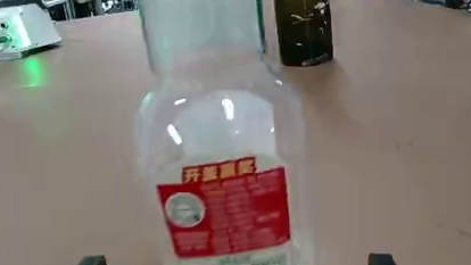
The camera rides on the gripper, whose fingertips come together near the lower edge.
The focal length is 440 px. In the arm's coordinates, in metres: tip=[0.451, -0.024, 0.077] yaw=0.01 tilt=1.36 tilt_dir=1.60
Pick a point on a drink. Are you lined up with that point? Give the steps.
Drink: at (225, 170)
Going straight down, the gripper lands at: (242, 256)
Error right in the image ≈ 0.000 m
Error up in the image ≈ -0.008 m (measured parallel to the ground, though from here the point appears above the landing spot)
Image right, in the arm's axes = (cos(yaw), sin(yaw)) = (cos(0.01), sin(0.01)) = (1.000, 0.010)
Image up, in the arm's axes = (-sin(yaw), cos(yaw)) = (-0.010, 1.000)
Move = error right · image right + error up · image up = 0.000 · (1.000, 0.010) + (-0.008) · (-0.010, 1.000) = (0.000, -0.008) m
Target = tip + move = (0.451, -0.024) + (0.000, -0.008) = (0.451, -0.032) m
Length of the move = √(0.000² + (-0.008)²) = 0.008 m
Lined up (within 0.02 m)? 0.008 < 0.02, so yes
